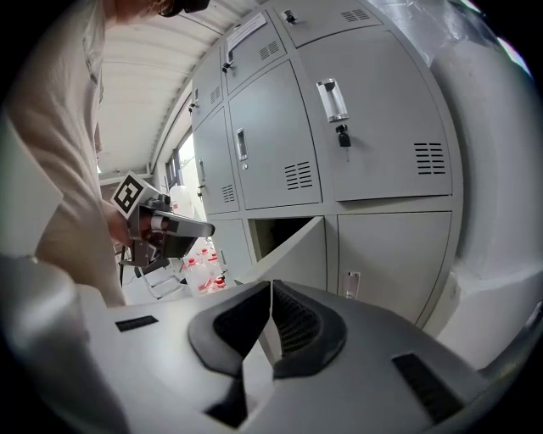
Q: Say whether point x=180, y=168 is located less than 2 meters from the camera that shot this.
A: no
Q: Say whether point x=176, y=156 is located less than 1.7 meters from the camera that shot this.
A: no
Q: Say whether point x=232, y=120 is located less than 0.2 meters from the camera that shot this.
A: no
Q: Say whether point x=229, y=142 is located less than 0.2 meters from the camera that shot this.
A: no
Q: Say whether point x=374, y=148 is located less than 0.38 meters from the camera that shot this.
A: yes
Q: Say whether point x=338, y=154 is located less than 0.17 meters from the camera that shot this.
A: no
